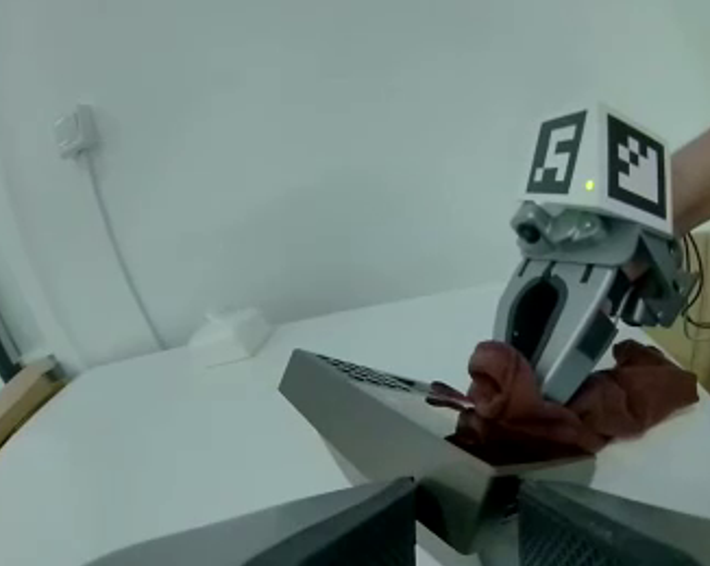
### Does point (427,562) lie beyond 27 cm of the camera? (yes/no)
no

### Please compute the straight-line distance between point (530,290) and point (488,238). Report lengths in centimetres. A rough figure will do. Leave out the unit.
42

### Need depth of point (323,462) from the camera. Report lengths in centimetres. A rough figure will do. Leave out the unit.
27

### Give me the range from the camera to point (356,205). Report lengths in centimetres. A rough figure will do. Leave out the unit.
62

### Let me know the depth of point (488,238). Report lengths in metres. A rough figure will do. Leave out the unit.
0.60

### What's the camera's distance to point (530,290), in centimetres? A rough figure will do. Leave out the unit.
21

